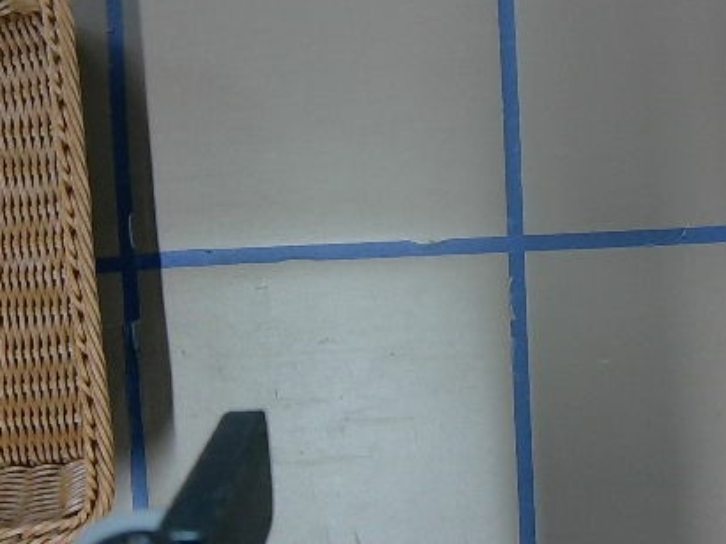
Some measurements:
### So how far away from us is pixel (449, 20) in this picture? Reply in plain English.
48.1 cm or so.

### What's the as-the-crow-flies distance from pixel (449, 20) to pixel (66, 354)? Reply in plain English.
30.4 cm or so.

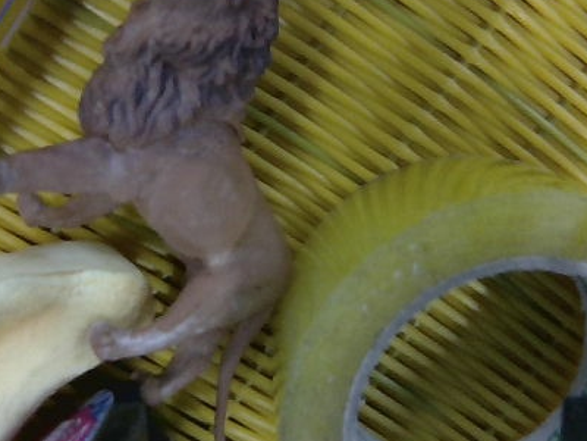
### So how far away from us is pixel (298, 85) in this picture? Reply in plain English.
18.3 cm or so.

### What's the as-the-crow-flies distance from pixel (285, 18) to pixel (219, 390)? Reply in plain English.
10.1 cm or so.

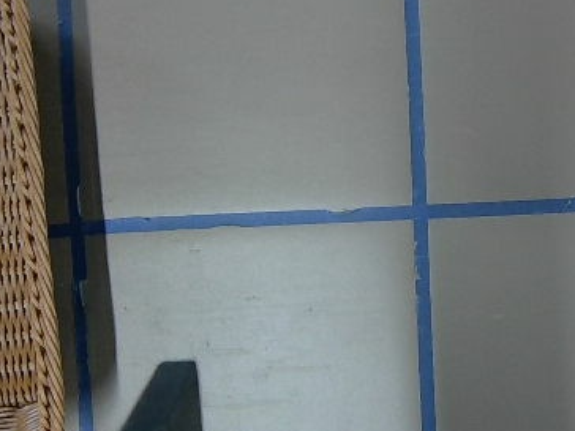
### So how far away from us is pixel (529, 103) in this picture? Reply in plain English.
47.7 cm or so.

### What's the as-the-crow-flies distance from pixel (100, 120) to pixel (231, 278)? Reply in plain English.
14.0 cm or so.

